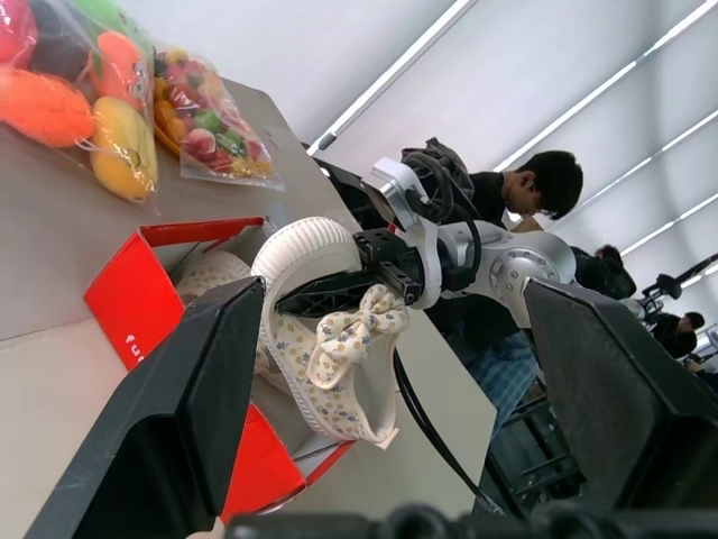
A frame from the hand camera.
Query: what is distance of point (x=227, y=165) to the camera
Use centimetres.
Result: Approximately 47.9 cm.
Query: checking depth order, point (x=150, y=89) or point (x=384, y=237) nearer the camera?
Result: point (x=384, y=237)
Query: quick q: point (x=333, y=301) under 20 cm from the cam?
Result: No
Query: Out of point (x=620, y=477) and point (x=396, y=228), which one is the farther away?
Result: Point (x=396, y=228) is the more distant one.
Query: Depth of point (x=255, y=281) from the viewer, in centimetres?
Result: It's 10.4 cm away.
